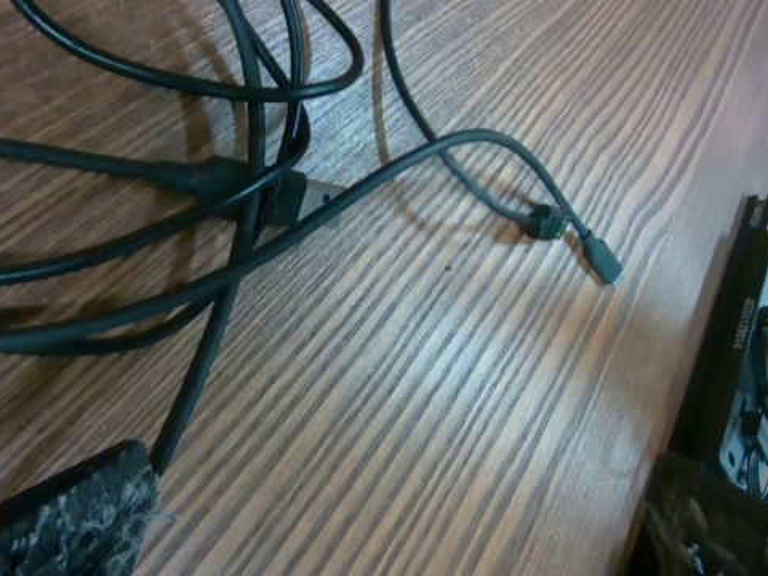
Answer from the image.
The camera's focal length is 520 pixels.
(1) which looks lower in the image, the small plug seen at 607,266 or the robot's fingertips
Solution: In the image, the robot's fingertips appear lower than the small plug seen at 607,266.
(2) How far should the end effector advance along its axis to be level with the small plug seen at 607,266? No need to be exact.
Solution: About 17 centimeters along the axis.
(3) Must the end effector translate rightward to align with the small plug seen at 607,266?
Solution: Yes
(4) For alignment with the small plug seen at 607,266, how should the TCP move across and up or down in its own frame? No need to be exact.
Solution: The gripper should go 10 centimeters to the right and 3 centimeters down.
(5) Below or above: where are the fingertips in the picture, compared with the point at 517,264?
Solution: In the picture, the fingertips are below the point at 517,264.
